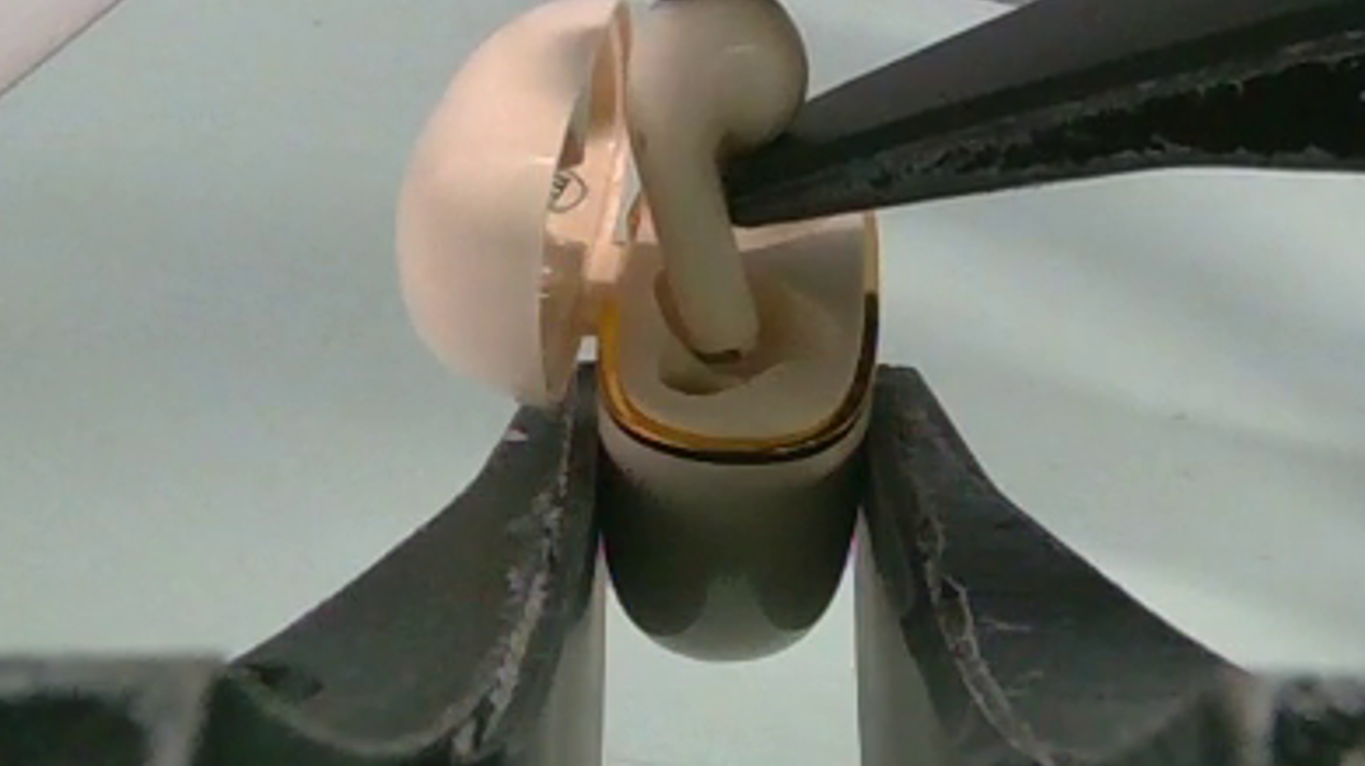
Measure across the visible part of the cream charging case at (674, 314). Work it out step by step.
Actual span ≈ 5.2 cm
Edge pixels: (477, 51), (848, 546)
Span in the image = sqrt((848 - 477)^2 + (546 - 51)^2) = 619 px
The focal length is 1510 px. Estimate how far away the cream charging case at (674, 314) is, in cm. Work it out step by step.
Distance from the camera = focal length * actual span / span in the image = 1510 * 5.2 / 619 = 12.7 cm
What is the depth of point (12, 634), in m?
0.463
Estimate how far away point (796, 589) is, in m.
0.127
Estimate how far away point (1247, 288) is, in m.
0.601
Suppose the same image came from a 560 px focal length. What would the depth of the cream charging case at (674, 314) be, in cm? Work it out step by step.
Distance from the camera = focal length * actual span / span in the image = 560 * 5.2 / 619 = 4.7 cm
